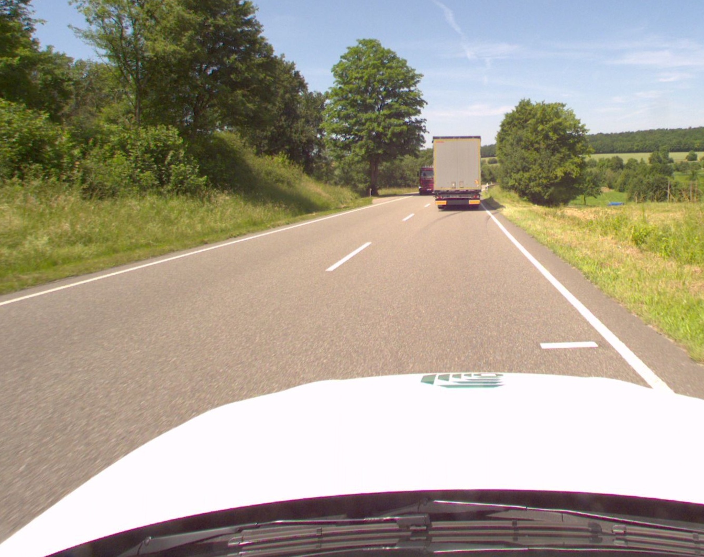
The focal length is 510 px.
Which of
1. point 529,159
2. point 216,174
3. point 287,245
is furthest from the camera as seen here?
point 529,159

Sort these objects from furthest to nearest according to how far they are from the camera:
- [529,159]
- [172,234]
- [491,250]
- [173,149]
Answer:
1. [529,159]
2. [173,149]
3. [172,234]
4. [491,250]

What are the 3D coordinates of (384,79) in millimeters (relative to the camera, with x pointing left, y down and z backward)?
(-3580, -22173, -55586)

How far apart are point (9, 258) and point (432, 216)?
14918mm

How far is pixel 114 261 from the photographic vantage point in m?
11.2

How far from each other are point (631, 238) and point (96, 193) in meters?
17.6

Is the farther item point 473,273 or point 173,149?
point 173,149

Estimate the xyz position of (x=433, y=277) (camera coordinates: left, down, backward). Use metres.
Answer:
(-1.34, 0.00, -8.13)

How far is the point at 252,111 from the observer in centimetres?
2781

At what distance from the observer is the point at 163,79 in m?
25.3

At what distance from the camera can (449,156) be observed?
25042 millimetres

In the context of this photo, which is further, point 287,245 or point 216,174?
point 216,174

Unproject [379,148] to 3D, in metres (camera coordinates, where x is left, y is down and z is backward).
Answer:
(-3.16, -14.29, -56.24)

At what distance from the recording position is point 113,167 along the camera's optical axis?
2216cm

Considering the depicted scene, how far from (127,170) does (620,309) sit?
21.6 metres

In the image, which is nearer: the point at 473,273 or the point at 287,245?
the point at 473,273

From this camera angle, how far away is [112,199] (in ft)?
65.3

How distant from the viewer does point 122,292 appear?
8327mm

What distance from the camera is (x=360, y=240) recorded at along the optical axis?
45.5ft

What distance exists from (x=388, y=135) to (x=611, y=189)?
4553 cm

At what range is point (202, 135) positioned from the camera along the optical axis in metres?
31.8

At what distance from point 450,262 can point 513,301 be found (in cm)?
328

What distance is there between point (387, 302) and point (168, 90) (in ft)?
75.9
